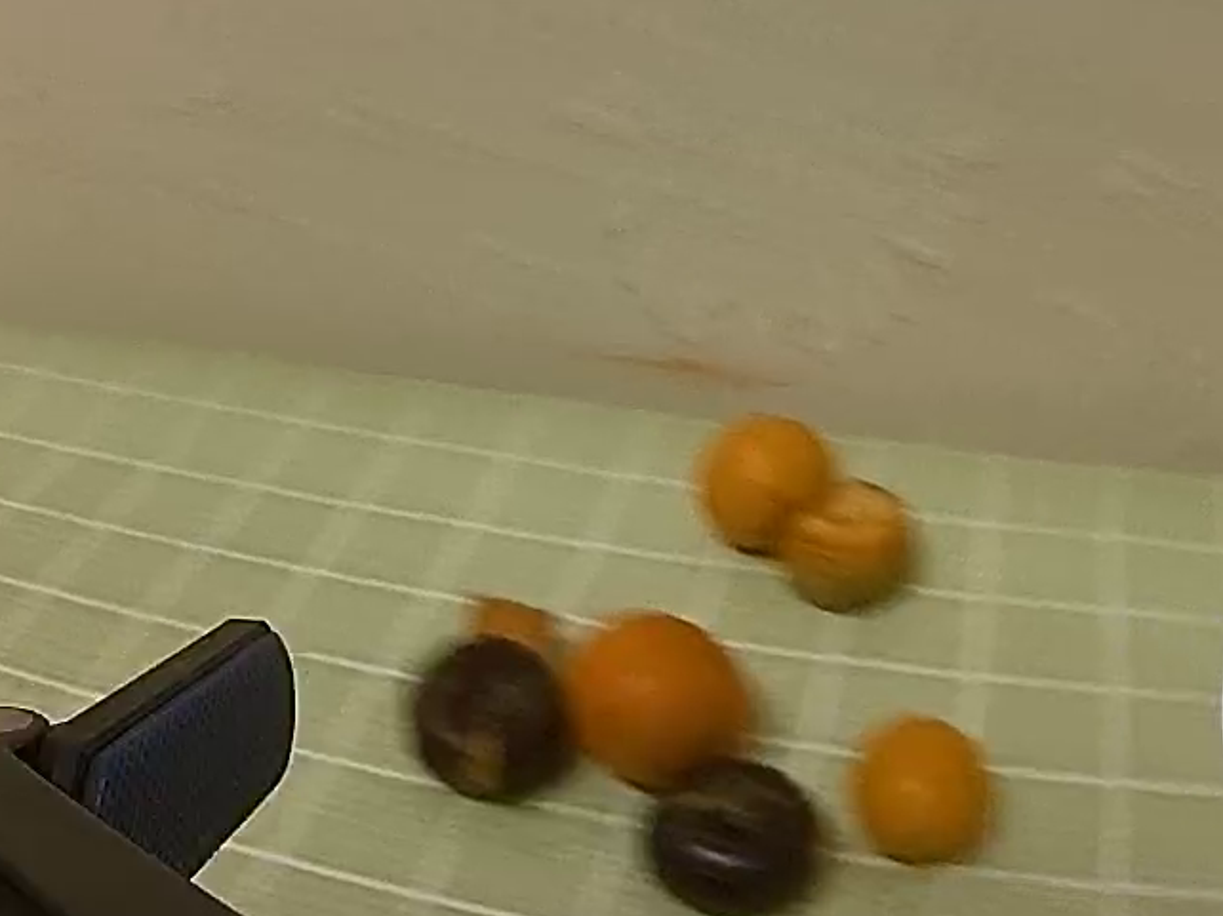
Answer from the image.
Query: If the small orange fruit seen at (919,787) were in the middle of the frame, which direction, left or right, would the camera turn to put the dark fruit seen at (728,829) there instead?
Result: left
Query: Starting above the dark fruit seen at (728,829), does the gripper need to move right in the image to reach the small orange fruit seen at (919,787)?
Result: yes
